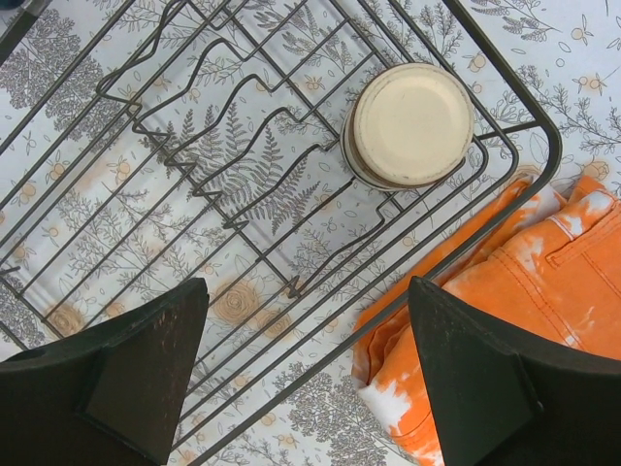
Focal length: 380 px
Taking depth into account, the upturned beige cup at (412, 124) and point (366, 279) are 0.161 metres apart.
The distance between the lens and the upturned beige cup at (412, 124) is 0.205 metres.
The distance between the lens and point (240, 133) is 0.319 metres.
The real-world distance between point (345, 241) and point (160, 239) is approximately 0.165 metres.
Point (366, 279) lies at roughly 0.333 metres from the camera.
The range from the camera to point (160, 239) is 0.340 metres.
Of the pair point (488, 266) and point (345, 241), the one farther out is point (345, 241).
